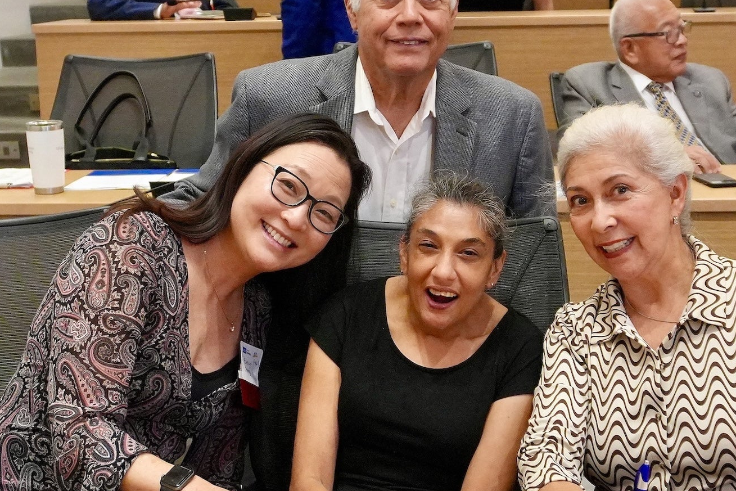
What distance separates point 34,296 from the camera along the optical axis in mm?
1779

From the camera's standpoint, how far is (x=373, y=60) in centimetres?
209

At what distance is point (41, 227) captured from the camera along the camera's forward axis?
1791 mm

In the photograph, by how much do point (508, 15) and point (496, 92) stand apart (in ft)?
5.95

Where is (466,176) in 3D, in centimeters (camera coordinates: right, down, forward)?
(19, -13, 177)

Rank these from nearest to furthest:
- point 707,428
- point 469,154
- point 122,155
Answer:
point 707,428
point 469,154
point 122,155

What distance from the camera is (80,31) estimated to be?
400cm

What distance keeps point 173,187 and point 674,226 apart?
1265mm

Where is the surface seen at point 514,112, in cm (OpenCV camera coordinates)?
(33, -30, 212)

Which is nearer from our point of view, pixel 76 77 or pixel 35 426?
pixel 35 426

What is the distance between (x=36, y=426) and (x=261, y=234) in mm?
503

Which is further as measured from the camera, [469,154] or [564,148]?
[469,154]

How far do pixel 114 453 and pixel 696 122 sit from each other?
8.45 ft

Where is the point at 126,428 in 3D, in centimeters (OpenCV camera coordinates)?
(-42, 32, 166)

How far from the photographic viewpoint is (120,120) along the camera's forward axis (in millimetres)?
3209

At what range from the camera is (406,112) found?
7.07ft

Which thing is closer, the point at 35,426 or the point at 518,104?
the point at 35,426

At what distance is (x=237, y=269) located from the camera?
5.66ft

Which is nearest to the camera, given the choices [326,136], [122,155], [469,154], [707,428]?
[707,428]

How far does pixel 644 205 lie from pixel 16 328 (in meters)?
1.15

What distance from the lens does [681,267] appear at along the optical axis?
1.58 metres

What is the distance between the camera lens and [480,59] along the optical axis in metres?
3.28

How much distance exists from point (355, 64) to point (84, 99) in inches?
56.8
